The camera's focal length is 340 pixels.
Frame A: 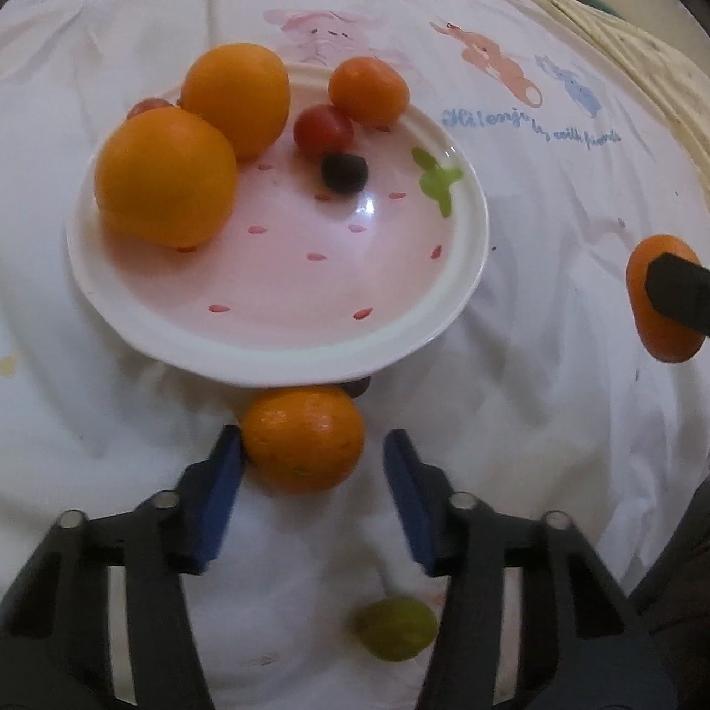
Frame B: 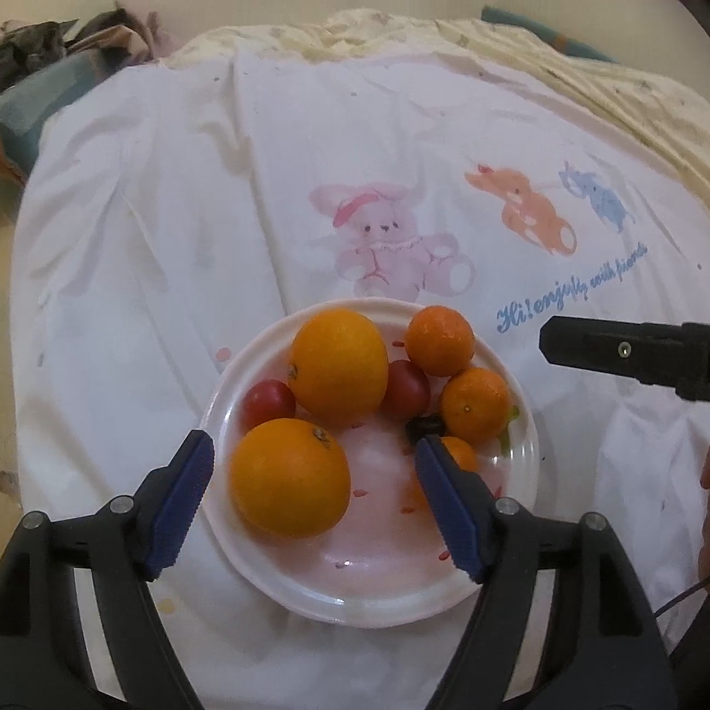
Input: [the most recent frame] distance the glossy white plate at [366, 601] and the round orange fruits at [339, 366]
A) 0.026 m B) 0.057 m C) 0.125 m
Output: C
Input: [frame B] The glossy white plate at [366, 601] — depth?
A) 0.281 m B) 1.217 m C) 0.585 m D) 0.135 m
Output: D
